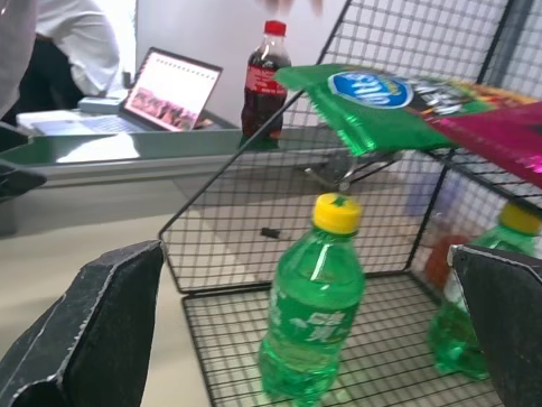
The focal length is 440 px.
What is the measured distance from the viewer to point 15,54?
0.608 metres

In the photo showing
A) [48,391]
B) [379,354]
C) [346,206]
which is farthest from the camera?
[379,354]

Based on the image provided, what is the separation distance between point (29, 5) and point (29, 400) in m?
0.668

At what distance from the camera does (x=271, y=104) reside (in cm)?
64.7

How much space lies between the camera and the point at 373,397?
34.0 centimetres

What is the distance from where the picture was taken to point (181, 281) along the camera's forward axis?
42.9 cm

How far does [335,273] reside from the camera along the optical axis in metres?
0.271

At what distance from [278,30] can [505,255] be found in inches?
23.27

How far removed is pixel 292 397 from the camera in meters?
0.313

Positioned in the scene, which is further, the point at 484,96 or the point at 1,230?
the point at 1,230

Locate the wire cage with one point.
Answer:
(291, 230)

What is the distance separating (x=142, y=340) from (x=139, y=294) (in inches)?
0.44

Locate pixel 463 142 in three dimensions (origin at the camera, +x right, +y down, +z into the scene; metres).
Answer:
(0.088, -0.028, 0.202)

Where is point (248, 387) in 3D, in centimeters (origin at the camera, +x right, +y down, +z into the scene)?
(-1.7, 13.8, 33.0)

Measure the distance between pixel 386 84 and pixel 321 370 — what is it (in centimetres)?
19.6

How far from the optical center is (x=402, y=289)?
0.473 metres

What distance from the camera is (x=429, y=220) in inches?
20.28

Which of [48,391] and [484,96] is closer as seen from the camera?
[48,391]
